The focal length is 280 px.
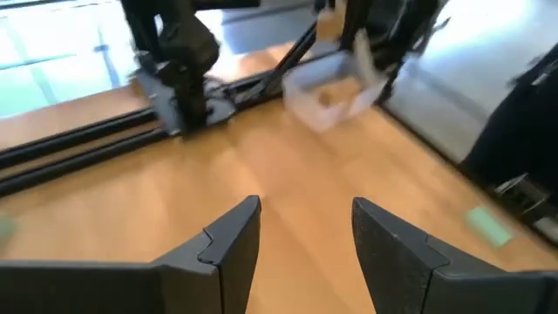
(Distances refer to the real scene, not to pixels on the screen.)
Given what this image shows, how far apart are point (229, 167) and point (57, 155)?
0.900 feet

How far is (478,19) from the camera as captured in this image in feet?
9.03

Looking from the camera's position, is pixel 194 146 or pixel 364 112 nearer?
pixel 194 146

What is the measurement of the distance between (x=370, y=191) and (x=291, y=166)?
0.475 ft

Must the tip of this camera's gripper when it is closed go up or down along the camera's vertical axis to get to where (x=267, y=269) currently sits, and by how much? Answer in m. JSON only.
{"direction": "down", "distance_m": 0.129}

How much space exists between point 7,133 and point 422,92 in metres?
2.14

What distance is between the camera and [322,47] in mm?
662

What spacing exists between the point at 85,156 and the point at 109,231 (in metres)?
0.14

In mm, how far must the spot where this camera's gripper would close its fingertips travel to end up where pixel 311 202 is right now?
357

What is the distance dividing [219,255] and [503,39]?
3400 mm

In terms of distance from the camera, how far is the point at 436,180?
1.713 feet

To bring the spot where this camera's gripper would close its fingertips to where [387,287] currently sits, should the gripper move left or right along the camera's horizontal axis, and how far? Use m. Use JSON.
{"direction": "right", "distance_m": 0.019}

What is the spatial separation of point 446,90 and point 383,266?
2.34 metres

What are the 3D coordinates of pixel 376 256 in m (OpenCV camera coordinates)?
(0.028, 0.028, 0.083)

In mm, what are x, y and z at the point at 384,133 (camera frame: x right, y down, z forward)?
(217, -57, 595)

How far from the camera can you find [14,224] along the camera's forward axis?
0.38 meters

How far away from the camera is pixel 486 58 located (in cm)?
239.3

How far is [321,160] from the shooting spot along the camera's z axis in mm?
525

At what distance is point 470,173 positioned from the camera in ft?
1.70

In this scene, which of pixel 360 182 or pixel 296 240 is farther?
pixel 360 182

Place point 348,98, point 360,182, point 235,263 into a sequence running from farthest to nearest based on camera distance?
point 348,98
point 360,182
point 235,263

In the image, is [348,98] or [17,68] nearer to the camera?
[348,98]

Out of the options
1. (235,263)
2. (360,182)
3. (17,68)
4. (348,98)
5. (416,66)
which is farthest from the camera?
(416,66)

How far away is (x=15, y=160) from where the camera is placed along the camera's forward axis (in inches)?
16.84

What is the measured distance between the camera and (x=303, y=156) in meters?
0.53

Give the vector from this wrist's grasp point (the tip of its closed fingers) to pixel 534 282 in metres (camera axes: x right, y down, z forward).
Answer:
(0.023, -0.003, -0.073)

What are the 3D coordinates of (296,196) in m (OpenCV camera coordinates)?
(0.026, 0.060, 0.465)
